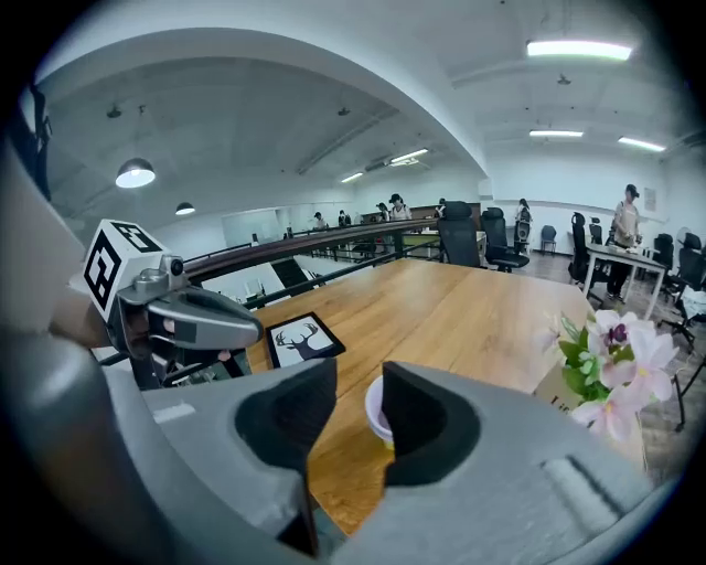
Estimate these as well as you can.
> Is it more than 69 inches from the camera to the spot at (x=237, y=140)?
Yes.
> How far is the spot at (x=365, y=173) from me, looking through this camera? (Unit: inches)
228.9 inches.
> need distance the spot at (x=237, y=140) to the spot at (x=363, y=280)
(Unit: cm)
475.9 centimetres.
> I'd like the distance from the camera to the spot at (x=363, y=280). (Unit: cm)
77.5 centimetres.
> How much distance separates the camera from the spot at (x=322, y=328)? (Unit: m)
0.428 metres.
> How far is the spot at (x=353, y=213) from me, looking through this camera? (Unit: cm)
639.7 centimetres.
